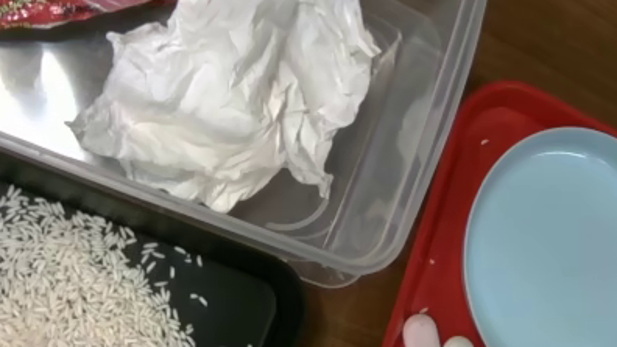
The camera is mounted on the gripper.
The vector from the pale blue plate at (x=580, y=262) to the spot at (x=588, y=226) has a length of 0.027 m.
Measured point to point, the spot at (x=513, y=332) and the spot at (x=449, y=24) are 0.192 m apart.
For the spot at (x=10, y=293) versus the spot at (x=460, y=238), the deeper object is the spot at (x=460, y=238).
The distance from the camera to the pale blue plate at (x=580, y=262) is 0.321 m.
The depth of the spot at (x=449, y=24) is 0.263 m.
